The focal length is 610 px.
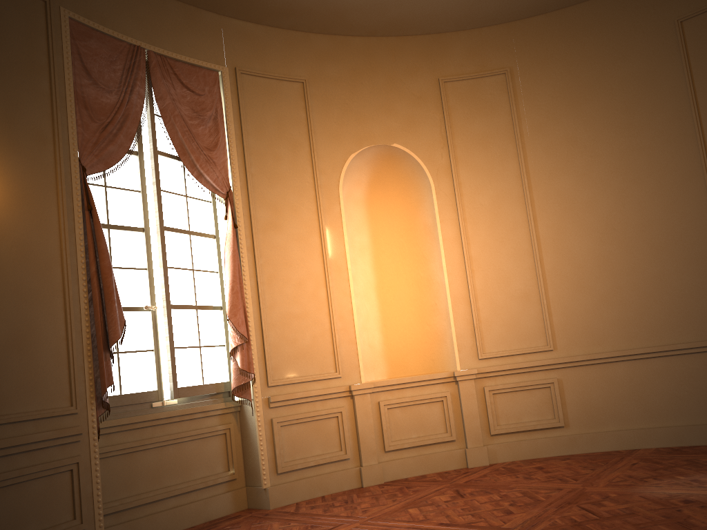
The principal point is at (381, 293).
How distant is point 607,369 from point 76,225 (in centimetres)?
456

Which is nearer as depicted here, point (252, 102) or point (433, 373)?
point (252, 102)

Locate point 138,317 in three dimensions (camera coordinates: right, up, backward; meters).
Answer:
(-1.84, -0.18, -4.62)

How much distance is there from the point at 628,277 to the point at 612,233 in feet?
1.42

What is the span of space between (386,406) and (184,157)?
9.04 feet

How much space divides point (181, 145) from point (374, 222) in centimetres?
210

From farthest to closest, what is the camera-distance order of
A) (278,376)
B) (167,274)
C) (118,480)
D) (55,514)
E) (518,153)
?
1. (518,153)
2. (278,376)
3. (167,274)
4. (118,480)
5. (55,514)

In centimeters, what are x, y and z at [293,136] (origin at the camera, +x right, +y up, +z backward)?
(-81, 144, -563)

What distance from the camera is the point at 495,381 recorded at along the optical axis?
5.78 meters

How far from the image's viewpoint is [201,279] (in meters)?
5.06

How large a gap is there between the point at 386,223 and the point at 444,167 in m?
0.82

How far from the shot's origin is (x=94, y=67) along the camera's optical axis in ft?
14.5

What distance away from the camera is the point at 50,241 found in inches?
153

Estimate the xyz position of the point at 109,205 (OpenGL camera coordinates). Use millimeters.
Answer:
(-2043, 660, -4593)

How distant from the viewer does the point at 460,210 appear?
5.96m

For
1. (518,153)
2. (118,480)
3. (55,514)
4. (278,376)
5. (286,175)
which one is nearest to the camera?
(55,514)

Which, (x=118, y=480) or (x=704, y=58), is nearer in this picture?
(x=118, y=480)

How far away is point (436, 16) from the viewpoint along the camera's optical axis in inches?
232

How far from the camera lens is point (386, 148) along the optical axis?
6027 millimetres

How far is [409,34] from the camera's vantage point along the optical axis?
20.2 ft

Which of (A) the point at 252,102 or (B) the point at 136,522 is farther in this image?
(A) the point at 252,102

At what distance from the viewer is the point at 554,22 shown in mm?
6033

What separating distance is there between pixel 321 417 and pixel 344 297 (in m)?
1.10
